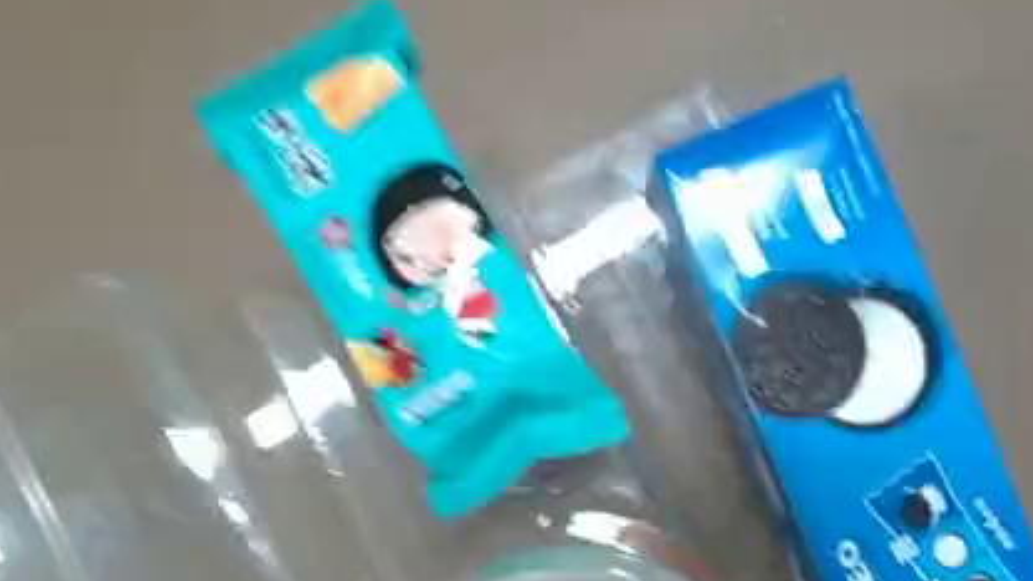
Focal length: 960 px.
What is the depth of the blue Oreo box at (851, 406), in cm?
26.8
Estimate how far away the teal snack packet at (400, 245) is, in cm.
23.6
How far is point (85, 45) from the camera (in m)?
0.352
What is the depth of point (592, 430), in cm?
24.4
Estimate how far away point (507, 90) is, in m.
0.352
